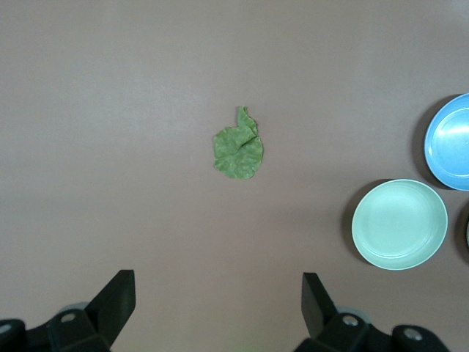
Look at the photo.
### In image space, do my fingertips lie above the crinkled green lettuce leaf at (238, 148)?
No.

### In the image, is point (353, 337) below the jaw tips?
Yes.

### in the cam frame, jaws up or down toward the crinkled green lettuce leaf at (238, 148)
Up.

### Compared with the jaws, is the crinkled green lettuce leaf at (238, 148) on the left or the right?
Right.

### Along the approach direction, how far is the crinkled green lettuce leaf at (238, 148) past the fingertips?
About 44.0 cm.

